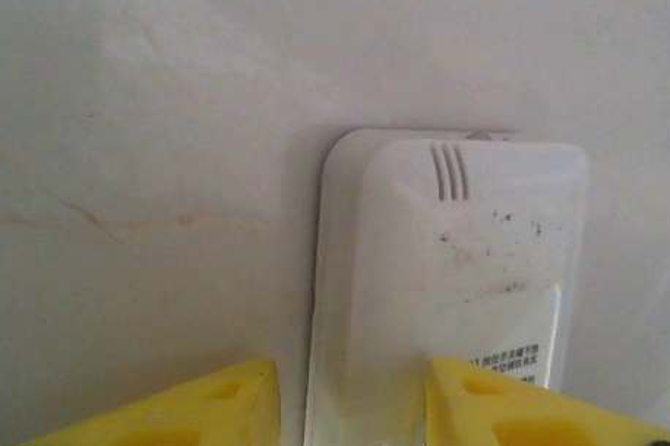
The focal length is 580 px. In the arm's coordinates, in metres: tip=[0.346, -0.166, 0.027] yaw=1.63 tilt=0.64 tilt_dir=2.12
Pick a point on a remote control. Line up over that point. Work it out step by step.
Remote control: at (457, 247)
Spot straight below the gripper: (349, 387)
Gap right in the image ≈ 0.017 m
Gap up in the image ≈ 0.022 m
Image right, in the arm's axes = (cos(yaw), sin(yaw)) = (cos(1.63), sin(1.63)) = (-0.059, 0.998)
Image up, in the arm's axes = (-sin(yaw), cos(yaw)) = (-0.998, -0.059)
Move = gap right × image right + gap up × image up = 0.017 × (-0.059, 0.998) + 0.022 × (-0.998, -0.059) = (-0.023, 0.016) m
Target = tip + move = (0.346, -0.166) + (-0.023, 0.016) = (0.323, -0.150) m
Distance to move = √((-0.023)² + 0.016²) = 0.028 m
Lined up before moving (within 0.02 m)? 0.028 ≥ 0.02, so no
